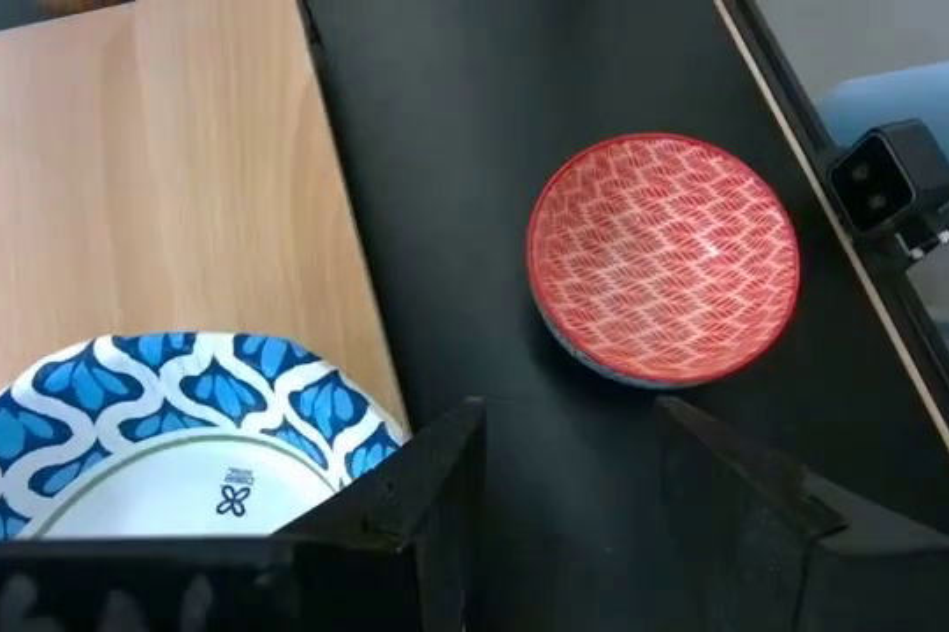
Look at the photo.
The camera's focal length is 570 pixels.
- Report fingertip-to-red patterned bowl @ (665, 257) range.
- That's about 0.210 m.
